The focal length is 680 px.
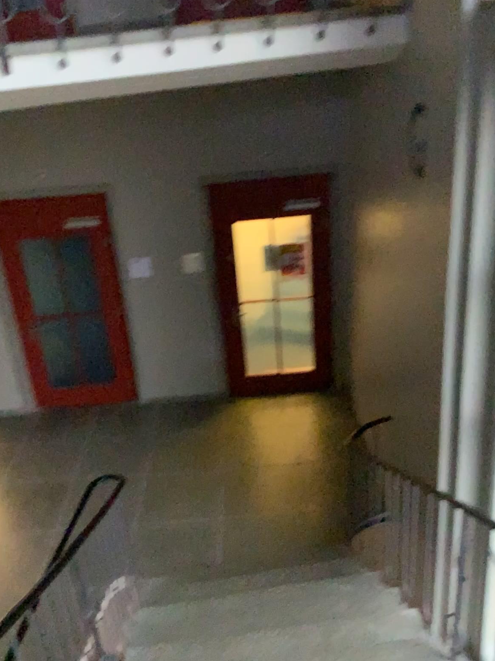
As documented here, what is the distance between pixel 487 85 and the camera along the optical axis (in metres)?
3.14

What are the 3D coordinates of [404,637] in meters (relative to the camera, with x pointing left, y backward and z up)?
(-0.79, -3.47, -1.55)

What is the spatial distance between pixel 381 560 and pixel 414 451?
0.75 m

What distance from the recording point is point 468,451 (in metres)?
3.74

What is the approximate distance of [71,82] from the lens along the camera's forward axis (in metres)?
3.48

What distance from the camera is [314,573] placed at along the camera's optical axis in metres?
4.66

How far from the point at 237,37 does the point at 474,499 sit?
9.51 feet

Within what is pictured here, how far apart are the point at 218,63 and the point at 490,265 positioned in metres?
1.86

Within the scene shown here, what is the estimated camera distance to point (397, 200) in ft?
14.8

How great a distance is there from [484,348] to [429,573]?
1.35 metres

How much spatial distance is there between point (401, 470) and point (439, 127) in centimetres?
211

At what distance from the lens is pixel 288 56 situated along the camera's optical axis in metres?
3.89

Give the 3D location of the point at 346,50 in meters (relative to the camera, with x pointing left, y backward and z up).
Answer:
(-0.57, -3.91, 1.62)

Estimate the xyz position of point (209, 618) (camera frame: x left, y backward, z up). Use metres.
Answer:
(0.23, -4.03, -1.71)

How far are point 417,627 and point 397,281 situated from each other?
2.28 m

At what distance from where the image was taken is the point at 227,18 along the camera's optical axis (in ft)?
11.8

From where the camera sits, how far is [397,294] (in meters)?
4.86

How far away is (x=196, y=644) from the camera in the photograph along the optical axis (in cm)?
367
